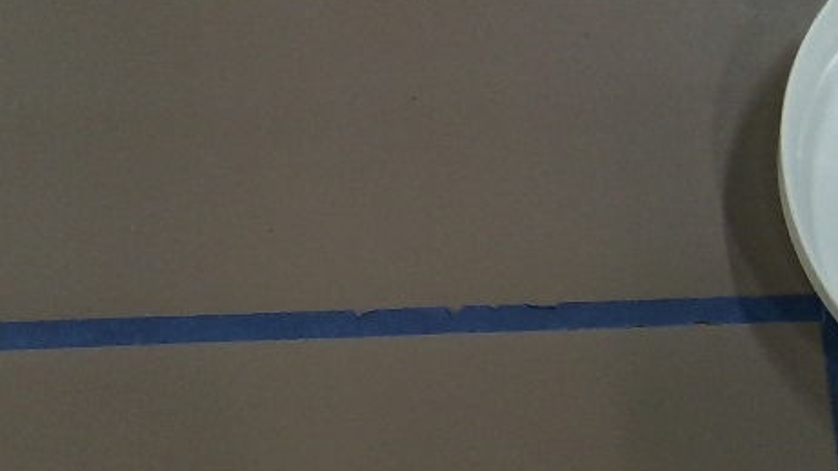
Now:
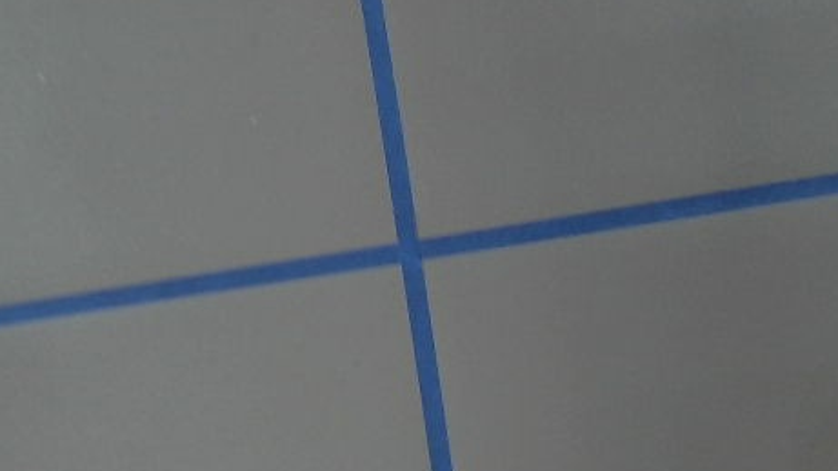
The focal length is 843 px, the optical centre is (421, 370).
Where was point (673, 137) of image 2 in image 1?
[39, 240]
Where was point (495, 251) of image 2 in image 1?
out of view
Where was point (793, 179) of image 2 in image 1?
[191, 314]
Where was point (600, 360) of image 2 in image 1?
out of view
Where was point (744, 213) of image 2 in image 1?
[118, 352]
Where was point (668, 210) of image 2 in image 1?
[15, 335]
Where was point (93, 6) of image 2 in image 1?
out of view
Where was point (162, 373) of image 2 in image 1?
out of view
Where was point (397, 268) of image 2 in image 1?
out of view
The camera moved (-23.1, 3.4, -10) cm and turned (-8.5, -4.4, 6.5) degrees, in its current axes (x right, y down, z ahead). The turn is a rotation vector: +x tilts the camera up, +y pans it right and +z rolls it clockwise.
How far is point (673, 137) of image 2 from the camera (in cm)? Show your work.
Match in image 1: (39, 240)
Lens distortion: small
Without the rotation = (39, 240) rotated by (8.5, 4.4, -6.5) degrees = (85, 156)
Disparity in x = 85 - 673 = -588 px
Pixels from centre = 85 - 421 = -336 px
Depth = (focal length * move right - pixels from centre * move ahead) / disparity = (843 * (-23.1) - (-336) * (-10)) / (-588) = (-19473.3 - 3360) / (-588) = -22833.3 / (-588) = 38.8 cm
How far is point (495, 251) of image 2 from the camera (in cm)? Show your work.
Match in image 1: out of view, so can't triangulate
Depth ~ 39.3 cm
